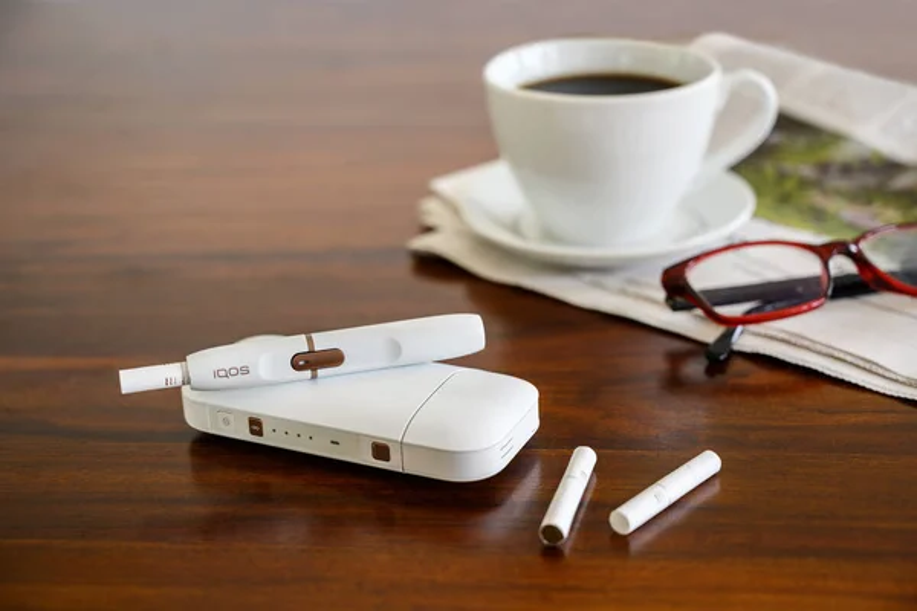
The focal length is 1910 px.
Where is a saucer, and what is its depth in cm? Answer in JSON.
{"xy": [506, 219], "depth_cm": 77.0}
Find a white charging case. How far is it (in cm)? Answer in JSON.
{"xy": [384, 419], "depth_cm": 58.3}
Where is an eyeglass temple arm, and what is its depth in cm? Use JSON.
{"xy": [774, 292], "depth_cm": 69.0}
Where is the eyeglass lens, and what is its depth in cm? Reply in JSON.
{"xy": [760, 272], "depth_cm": 71.6}
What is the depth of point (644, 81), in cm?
74.5
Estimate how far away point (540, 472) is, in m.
0.594
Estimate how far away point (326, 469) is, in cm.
59.6
